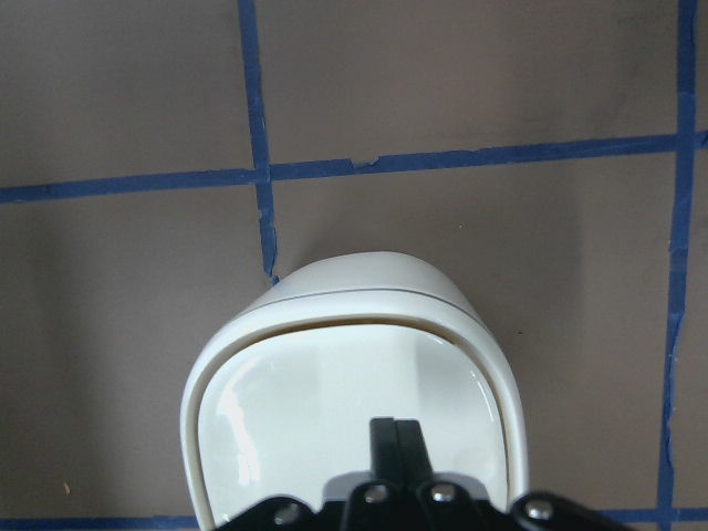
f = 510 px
How far off is the spot at column 90, row 434 from whoever took this picture, in m? No need to be exact. Roughly 0.35 m.
Give the 3D distance separating the spot at column 500, row 304 and the spot at column 627, row 231. Measure in m. No need to be exact. 0.08 m or so.
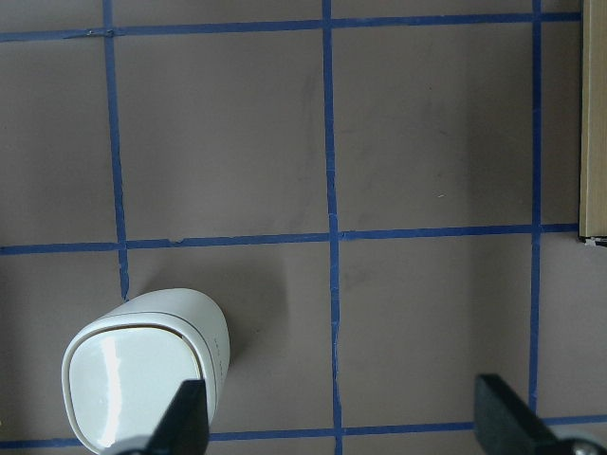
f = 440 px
How far off is the spot at column 452, row 301 from whoever took this picture, in m? No need to be exact. Roughly 0.52 m.
Give the 3D distance separating the spot at column 51, row 61 and the spot at column 325, row 185. Measure in m. No need to be exact. 0.33 m or so.
